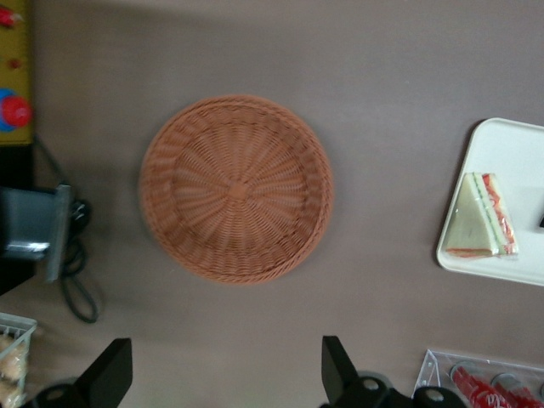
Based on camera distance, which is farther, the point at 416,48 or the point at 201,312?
the point at 201,312

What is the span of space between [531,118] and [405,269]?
324 mm

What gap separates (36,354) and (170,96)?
0.551 m

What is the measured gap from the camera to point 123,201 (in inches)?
22.18

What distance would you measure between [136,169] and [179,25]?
0.779 feet

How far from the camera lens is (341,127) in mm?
541

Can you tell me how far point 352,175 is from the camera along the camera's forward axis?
21.97 inches

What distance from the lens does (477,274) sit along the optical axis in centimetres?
59.9

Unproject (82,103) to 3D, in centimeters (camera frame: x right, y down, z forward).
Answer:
(-30.9, -17.0, 52.8)

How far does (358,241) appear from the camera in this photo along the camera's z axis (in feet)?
1.915

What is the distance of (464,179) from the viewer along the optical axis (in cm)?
55.7

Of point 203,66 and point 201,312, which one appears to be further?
point 201,312

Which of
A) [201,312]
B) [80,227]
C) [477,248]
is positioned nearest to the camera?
[477,248]

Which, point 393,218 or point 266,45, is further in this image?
point 393,218

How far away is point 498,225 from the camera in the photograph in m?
0.496

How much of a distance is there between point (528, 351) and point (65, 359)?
891 millimetres

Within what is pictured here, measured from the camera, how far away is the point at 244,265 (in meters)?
0.558

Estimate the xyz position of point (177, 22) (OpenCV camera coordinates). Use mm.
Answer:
(-150, -287, 505)

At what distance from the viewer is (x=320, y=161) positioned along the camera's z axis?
50.1 centimetres

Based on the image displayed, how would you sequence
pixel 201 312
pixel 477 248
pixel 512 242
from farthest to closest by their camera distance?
pixel 201 312 → pixel 477 248 → pixel 512 242

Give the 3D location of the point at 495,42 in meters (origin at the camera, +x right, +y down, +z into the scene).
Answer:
(0.347, -0.260, 0.516)

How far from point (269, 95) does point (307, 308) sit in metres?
0.381

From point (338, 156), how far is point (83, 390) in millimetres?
498
